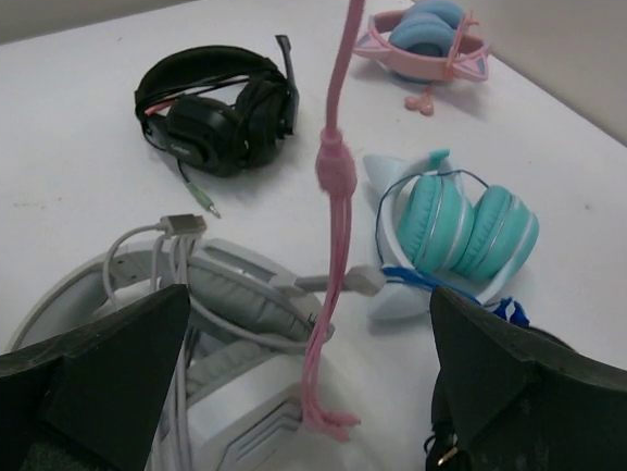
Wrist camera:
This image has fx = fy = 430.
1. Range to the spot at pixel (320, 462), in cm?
29.4 cm.
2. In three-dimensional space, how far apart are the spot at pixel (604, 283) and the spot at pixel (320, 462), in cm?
32.6 cm.
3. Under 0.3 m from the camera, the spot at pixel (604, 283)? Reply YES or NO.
NO.
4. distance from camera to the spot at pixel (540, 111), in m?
0.567 m.
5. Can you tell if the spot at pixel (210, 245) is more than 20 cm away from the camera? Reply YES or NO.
YES.
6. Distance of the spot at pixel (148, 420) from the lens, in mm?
118 mm.
